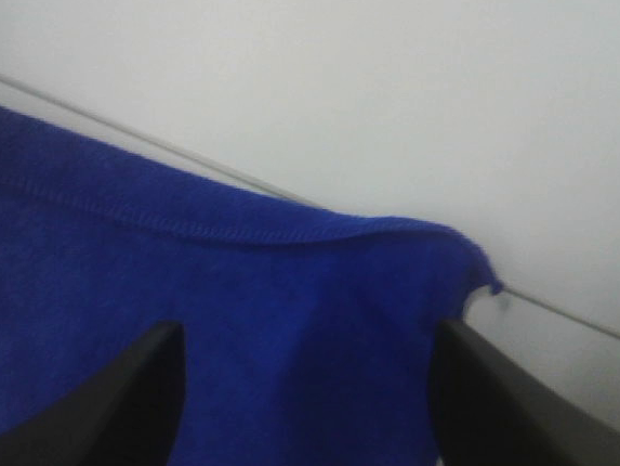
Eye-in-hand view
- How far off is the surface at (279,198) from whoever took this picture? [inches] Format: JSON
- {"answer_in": 7.9}
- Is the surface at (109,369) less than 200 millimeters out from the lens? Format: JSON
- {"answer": true}
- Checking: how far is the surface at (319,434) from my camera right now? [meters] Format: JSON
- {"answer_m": 0.176}
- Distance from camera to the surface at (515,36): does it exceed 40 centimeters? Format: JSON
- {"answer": false}
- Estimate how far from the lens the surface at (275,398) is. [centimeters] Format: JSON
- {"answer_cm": 17.8}
